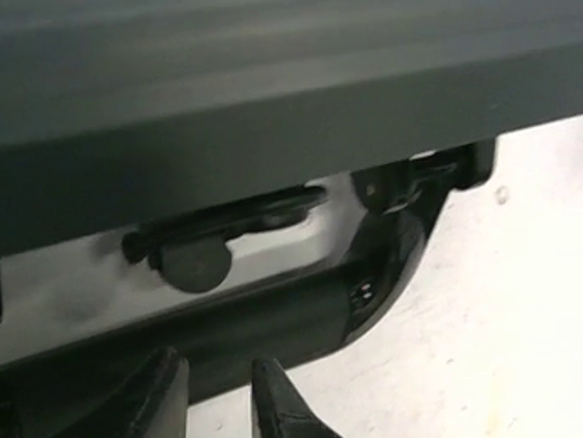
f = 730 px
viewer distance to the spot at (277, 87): 82mm
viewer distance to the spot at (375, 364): 225mm
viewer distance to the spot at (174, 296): 182mm
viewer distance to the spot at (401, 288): 201mm
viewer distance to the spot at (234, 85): 79mm
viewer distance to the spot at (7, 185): 69mm
